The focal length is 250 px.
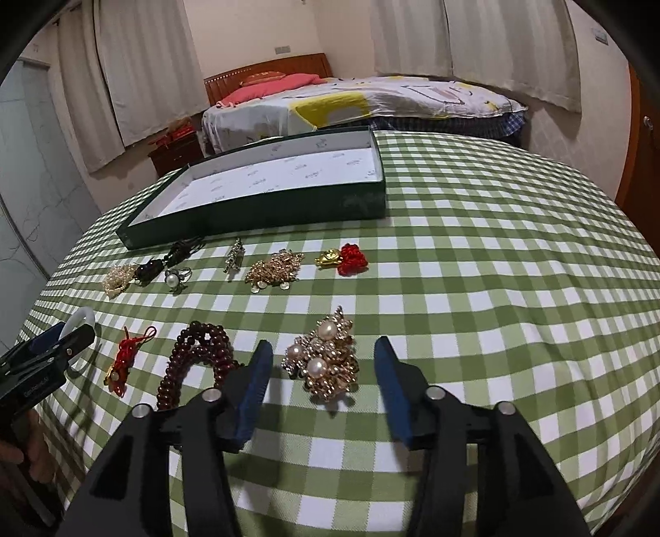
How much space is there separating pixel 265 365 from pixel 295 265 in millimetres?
92

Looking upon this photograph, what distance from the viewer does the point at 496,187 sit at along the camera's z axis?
22.4 centimetres

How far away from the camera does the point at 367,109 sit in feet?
1.851

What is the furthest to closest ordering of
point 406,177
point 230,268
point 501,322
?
1. point 406,177
2. point 230,268
3. point 501,322

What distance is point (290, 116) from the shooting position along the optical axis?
1.683ft

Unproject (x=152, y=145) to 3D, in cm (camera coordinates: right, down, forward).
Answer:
(-149.5, -122.4, 162.1)

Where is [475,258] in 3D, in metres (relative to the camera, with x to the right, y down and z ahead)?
(0.112, -0.018, 0.159)

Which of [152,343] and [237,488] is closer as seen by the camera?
[237,488]

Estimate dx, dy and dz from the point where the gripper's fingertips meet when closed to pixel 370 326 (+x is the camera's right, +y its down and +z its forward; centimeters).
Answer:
(2.6, -1.2, 1.0)

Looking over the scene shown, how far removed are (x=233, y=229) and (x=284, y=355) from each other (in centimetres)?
14.9

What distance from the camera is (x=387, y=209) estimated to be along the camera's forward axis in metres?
0.217

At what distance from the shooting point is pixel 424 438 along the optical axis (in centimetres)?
6.0

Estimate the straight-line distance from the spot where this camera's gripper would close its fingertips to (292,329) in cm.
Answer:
2.7

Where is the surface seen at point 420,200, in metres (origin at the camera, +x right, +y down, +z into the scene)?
(0.095, -0.079, 0.221)

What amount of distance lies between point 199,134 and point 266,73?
86.4 cm

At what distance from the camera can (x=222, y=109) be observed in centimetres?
155.3

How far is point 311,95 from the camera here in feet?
2.019

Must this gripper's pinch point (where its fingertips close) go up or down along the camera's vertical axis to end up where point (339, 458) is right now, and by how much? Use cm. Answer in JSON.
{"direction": "down", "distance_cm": 4.1}

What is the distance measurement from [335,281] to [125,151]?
2711 millimetres

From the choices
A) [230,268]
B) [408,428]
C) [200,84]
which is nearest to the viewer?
[408,428]

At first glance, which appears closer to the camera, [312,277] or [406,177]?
[312,277]

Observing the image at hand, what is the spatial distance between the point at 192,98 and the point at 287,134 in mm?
2069

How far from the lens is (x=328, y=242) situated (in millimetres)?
198

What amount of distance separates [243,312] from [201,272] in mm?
73

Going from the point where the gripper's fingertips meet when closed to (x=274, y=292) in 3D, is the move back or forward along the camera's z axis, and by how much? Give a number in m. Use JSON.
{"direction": "forward", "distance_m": 0.041}

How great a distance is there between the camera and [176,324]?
0.543ft
